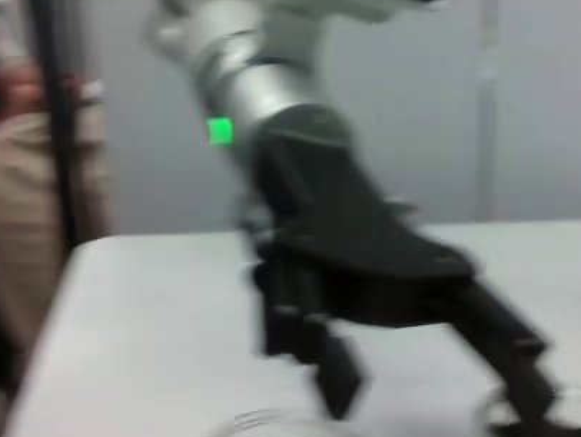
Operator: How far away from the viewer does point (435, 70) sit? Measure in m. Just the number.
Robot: 0.842
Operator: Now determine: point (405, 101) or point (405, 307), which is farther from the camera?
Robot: point (405, 101)
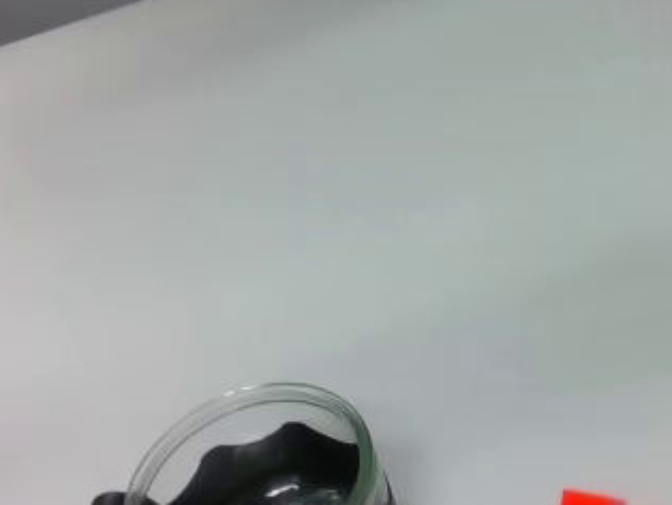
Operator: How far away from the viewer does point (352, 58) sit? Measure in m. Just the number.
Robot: 0.626
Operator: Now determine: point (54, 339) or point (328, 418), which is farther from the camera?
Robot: point (54, 339)
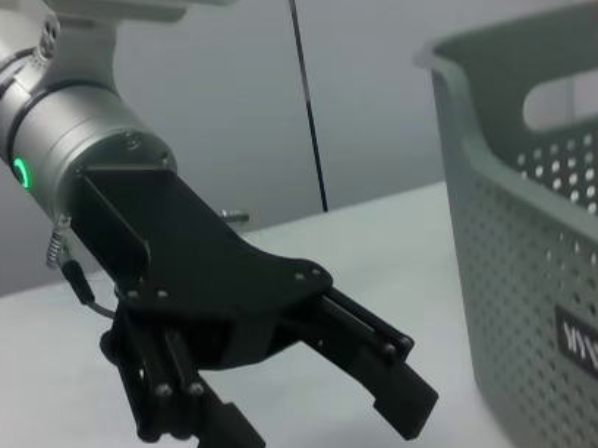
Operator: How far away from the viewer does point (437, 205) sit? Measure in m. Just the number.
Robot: 0.752
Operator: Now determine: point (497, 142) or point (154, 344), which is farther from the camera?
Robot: point (497, 142)
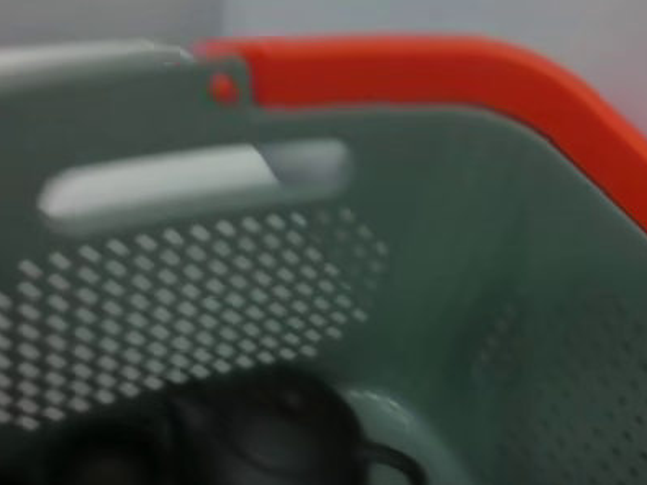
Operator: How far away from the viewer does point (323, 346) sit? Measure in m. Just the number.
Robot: 0.443
